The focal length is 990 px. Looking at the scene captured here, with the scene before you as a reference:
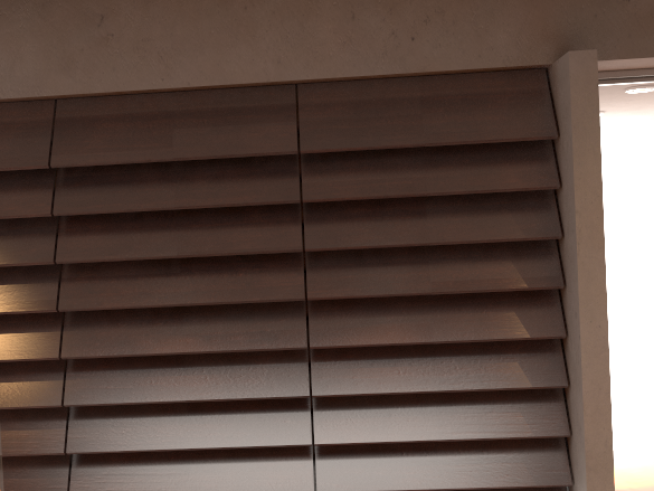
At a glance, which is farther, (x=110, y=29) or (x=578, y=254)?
(x=110, y=29)

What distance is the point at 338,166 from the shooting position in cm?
391

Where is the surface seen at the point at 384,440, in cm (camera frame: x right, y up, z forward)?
(22, -75, 384)

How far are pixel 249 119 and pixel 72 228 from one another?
833 mm

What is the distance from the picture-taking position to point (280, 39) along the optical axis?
392 cm

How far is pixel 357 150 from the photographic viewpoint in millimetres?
3856

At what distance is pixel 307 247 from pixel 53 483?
1.39 m

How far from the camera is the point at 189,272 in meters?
3.90

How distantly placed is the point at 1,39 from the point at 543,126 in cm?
216

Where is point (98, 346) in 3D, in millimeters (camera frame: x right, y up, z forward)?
(-901, -397, 3851)

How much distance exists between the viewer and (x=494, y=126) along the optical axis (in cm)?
387

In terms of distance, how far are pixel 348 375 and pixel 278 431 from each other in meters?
0.35

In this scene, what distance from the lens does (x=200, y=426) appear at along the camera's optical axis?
388cm

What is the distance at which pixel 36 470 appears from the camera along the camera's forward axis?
3.89 m

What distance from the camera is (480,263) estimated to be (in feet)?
12.8

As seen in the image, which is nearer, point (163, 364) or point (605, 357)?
point (605, 357)

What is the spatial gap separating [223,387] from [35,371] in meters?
0.77

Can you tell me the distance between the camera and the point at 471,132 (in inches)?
152

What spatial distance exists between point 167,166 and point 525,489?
74.9 inches

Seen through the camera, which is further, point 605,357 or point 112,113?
point 112,113

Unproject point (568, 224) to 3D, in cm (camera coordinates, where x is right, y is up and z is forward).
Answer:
(89, 8, 378)
